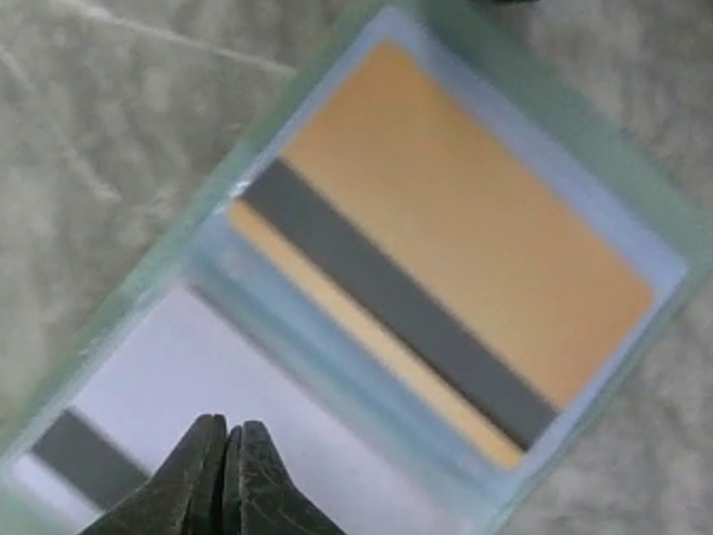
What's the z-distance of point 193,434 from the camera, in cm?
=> 13.3
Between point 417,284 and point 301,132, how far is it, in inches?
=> 1.7
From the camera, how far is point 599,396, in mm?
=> 206
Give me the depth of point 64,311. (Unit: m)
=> 0.177
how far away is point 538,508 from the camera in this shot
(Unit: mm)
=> 202
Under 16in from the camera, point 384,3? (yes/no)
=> Yes.
